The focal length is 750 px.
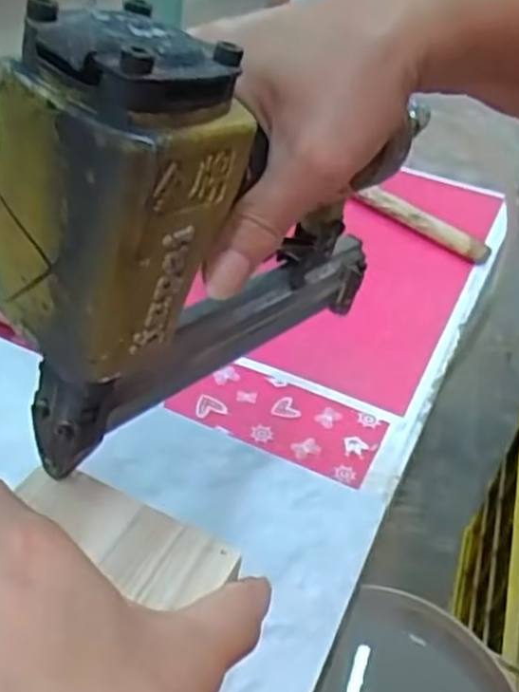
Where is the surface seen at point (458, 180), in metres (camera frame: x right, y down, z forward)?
(0.224, -0.186, 0.843)

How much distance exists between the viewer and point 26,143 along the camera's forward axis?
0.657ft

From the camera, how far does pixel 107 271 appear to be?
207 mm

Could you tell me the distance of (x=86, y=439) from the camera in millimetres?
275

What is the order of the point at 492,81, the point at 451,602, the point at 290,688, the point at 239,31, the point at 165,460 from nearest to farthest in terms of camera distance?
1. the point at 239,31
2. the point at 492,81
3. the point at 290,688
4. the point at 165,460
5. the point at 451,602

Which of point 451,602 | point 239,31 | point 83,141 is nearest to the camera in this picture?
point 83,141

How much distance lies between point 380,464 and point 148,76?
0.362 meters

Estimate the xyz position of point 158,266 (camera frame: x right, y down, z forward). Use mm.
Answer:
(-29, -23, 217)

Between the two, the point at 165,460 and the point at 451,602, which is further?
the point at 451,602

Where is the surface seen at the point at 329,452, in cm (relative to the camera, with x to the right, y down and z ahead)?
(4.6, 6.9, 49.6)

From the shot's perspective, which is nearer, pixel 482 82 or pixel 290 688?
pixel 482 82

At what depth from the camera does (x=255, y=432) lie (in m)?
0.504

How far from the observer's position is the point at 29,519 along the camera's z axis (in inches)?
9.36

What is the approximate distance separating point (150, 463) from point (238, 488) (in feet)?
0.180

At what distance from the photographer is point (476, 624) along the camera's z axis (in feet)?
3.377

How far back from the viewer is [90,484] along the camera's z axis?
29.4 centimetres

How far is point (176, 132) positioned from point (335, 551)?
0.297 meters

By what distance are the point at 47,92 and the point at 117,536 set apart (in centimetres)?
16.2

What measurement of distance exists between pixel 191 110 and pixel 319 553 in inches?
11.63

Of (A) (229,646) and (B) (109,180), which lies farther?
(A) (229,646)

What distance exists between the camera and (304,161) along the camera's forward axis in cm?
24.8

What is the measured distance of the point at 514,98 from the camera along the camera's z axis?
0.292m

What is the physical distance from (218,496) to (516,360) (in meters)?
1.423
